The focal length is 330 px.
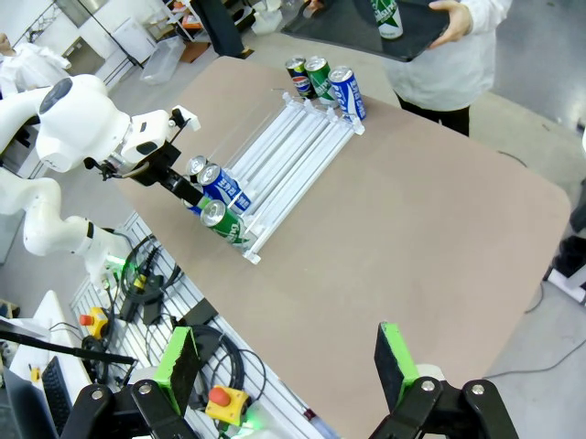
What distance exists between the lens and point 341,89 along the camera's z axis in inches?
25.20

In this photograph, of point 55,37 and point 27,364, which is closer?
point 27,364

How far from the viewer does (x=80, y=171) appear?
3.073 metres

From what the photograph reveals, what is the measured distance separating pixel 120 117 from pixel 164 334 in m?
0.638

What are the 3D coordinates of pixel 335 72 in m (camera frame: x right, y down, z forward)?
(0.087, -0.323, 0.634)

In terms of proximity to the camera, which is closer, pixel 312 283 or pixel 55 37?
pixel 312 283

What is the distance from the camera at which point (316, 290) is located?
1.970 feet

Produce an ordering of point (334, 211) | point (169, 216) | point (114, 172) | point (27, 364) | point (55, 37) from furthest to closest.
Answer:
point (55, 37) → point (27, 364) → point (169, 216) → point (334, 211) → point (114, 172)

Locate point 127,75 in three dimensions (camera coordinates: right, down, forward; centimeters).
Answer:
(-218.8, -201.8, 368.8)

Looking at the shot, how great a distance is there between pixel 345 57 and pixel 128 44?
278.0cm

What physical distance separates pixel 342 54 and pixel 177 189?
2139 mm

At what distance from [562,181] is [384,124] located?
4.218ft

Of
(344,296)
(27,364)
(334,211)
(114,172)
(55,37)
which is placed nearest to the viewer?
(114,172)

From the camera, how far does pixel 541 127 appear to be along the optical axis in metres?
1.409

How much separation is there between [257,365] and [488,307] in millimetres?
518

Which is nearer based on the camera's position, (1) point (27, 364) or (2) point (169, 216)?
(2) point (169, 216)

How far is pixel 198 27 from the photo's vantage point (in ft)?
10.121

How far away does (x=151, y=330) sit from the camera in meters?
0.883

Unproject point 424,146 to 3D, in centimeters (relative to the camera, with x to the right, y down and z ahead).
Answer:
(26.9, -16.8, 63.6)

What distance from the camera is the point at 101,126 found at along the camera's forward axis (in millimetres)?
407

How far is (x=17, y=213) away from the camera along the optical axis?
3.229 metres

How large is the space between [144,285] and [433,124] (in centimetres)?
90.7

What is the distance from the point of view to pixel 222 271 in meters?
0.696
